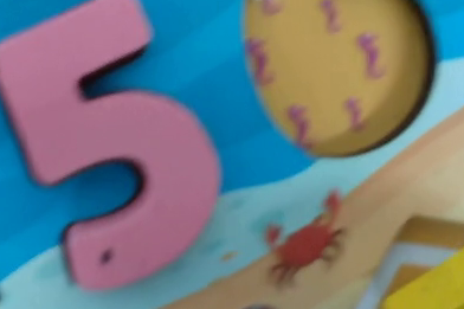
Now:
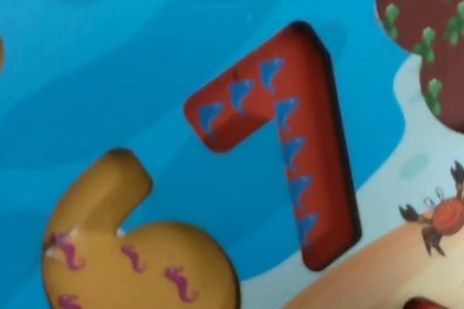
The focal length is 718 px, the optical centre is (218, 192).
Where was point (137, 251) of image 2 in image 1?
[336, 8]
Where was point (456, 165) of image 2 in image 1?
out of view
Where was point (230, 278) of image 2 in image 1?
[423, 60]
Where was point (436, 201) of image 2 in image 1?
out of view
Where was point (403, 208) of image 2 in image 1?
out of view
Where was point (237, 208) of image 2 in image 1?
out of view
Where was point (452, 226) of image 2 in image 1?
out of view
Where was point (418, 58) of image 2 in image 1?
out of view
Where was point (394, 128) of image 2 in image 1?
out of view
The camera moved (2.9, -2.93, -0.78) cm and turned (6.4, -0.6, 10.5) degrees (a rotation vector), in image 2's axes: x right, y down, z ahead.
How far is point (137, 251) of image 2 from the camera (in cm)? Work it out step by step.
In image 1: (336, 8)
Lens distortion: small
Without the rotation = (336, 8) rotated by (-6.4, 0.6, -10.5) degrees = (313, 72)
Parallax in y = 72 - 251 = -179 px
Pixels from centre = 72 - 192 = -120 px
Depth = (focal length × move down - pixels from centre × move ahead) / parallax = (718 × (-2.93) - (-120) × (-0.78)) / (-179) = (-2103.74 - 93.6) / (-179) = -2197.34 / (-179) = 12.3 cm
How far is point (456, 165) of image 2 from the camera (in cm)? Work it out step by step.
In image 1: out of view, so can't triangulate
Depth ≈ 13.2 cm
